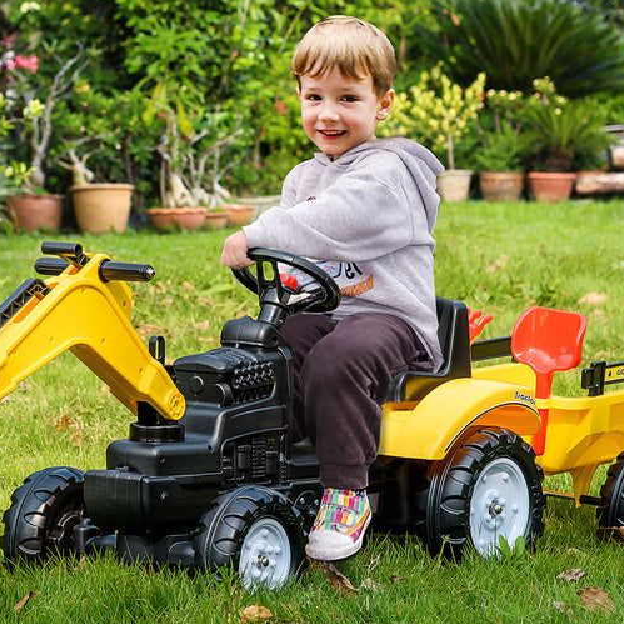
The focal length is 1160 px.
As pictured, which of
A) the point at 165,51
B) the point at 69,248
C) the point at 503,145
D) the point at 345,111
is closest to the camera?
the point at 69,248

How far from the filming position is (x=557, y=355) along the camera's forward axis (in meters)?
3.58

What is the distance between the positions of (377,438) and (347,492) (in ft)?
0.50

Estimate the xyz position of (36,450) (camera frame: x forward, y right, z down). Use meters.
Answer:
(4.02, -0.96, 0.48)

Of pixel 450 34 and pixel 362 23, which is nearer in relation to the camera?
pixel 362 23

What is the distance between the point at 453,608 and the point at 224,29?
8.87m

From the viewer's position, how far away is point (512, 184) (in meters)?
13.8

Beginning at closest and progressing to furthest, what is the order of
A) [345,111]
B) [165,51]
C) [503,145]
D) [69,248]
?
1. [69,248]
2. [345,111]
3. [165,51]
4. [503,145]

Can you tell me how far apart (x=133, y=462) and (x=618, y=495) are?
55.2 inches

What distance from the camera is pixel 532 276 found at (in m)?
6.91

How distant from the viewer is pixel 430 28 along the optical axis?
50.6 ft

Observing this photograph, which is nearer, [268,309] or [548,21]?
[268,309]

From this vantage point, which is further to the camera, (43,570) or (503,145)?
(503,145)

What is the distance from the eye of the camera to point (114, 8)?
35.9 feet

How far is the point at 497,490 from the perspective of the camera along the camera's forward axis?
3.08 metres

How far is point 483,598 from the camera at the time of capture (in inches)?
103

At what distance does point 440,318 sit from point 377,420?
0.43 meters

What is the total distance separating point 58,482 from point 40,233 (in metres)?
7.43

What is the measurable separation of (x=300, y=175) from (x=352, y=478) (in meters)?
0.90

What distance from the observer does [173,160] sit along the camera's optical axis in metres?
10.4

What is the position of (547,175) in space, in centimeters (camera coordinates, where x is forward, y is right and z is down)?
(1365, 277, -161)

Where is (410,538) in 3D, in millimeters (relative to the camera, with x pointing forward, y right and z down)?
(3127, 264, 605)

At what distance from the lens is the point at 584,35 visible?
14407 millimetres
